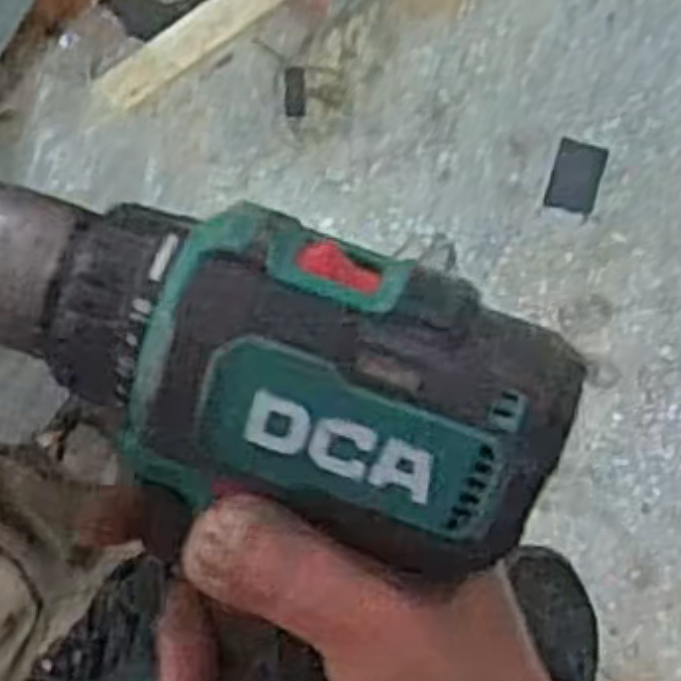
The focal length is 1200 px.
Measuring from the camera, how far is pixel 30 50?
3.759 feet

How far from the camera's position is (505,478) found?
0.870ft

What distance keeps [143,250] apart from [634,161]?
1.034m

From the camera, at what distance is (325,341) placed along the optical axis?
0.861 feet

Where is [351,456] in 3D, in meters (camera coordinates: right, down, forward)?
(0.002, 0.026, 0.267)

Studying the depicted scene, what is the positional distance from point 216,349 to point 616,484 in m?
1.022

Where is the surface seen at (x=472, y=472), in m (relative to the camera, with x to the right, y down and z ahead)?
(0.029, 0.029, 0.264)

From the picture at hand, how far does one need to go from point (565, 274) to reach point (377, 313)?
3.288 ft

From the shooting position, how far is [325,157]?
123.6 cm

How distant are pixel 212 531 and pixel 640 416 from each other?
3.279 feet

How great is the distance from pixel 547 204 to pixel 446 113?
13.9 centimetres

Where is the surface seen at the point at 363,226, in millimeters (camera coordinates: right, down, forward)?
(23, -115, 1232)

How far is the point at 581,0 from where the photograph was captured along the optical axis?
123.3 centimetres

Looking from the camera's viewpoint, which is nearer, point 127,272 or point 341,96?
point 127,272

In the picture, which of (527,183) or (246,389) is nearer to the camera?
(246,389)

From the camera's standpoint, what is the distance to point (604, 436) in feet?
4.025

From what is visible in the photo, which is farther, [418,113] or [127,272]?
[418,113]

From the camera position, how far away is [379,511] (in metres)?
0.273

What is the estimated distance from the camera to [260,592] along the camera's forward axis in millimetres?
275

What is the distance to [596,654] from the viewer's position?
1.226 metres

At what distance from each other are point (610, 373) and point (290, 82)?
43.7 cm
